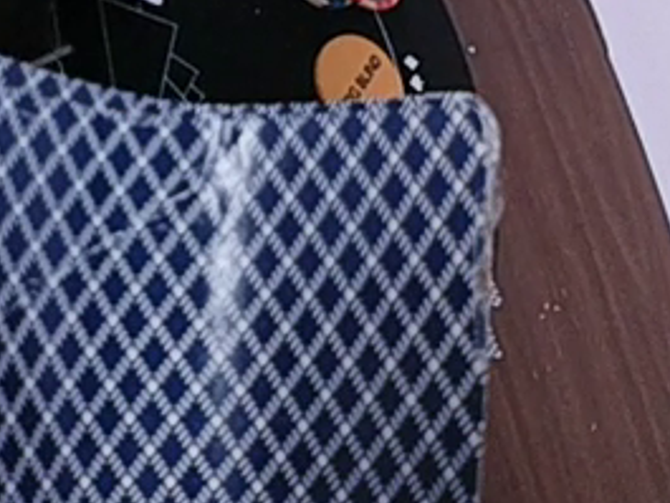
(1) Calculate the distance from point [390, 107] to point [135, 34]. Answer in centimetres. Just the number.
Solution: 27.2
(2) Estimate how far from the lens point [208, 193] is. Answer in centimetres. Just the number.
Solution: 6.9
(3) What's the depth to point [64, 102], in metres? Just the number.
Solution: 0.066
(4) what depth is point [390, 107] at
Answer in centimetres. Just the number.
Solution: 7.4
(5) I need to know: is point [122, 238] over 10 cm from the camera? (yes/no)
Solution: no
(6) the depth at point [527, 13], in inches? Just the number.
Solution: 19.2
